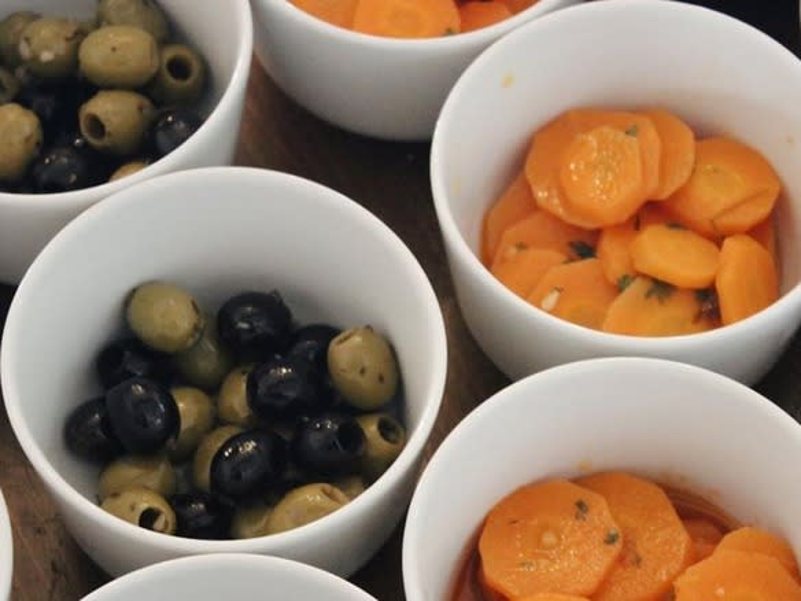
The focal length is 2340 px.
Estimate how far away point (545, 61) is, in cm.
63.6
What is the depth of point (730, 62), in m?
0.64
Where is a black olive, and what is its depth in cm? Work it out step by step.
Pixel: (141, 415)
Edge pixels: (121, 382), (162, 448)
Apparent span = √((162 - 121)² + (448 - 382)²) = 78 px
Physical span ≈ 1.9 cm
Distance = focal length × physical span / apparent span = 2340 × 1.9 / 78 = 57.0 cm
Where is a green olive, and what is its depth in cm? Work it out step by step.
Pixel: (362, 368)
Edge pixels: (347, 330), (379, 406)
Apparent span = √((379 - 347)² + (406 - 330)²) = 82 px
Physical span ≈ 2.1 cm
Distance = focal length × physical span / apparent span = 2340 × 2.1 / 82 = 59.9 cm
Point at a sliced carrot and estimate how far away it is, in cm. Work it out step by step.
Pixel: (549, 541)
Edge pixels: (479, 553), (619, 528)
Apparent span = √((619 - 479)² + (553 - 528)²) = 142 px
Physical span ≈ 3.5 cm
Distance = focal length × physical span / apparent span = 2340 × 3.5 / 142 = 57.7 cm
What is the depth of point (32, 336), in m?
0.57
